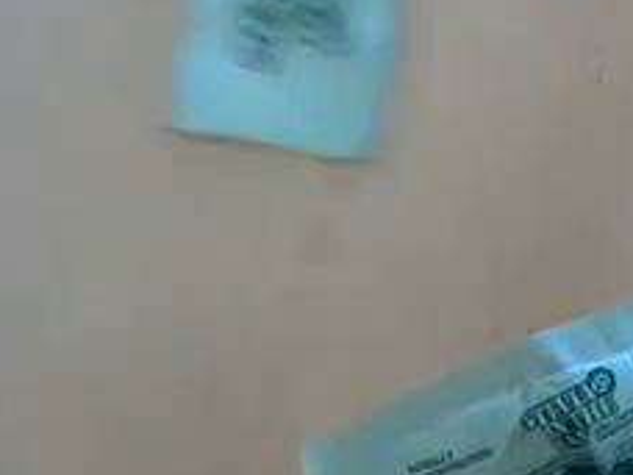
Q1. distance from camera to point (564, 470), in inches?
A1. It's roughly 3.9 in from the lens.

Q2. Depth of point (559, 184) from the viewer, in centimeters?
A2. Its depth is about 14.7 cm.

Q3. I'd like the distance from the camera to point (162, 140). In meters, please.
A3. Maybe 0.162 m.

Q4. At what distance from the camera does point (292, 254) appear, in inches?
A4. It's roughly 6.1 in from the lens.

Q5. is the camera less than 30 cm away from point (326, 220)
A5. Yes.

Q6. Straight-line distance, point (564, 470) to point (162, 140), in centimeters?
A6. It's about 9.3 cm.

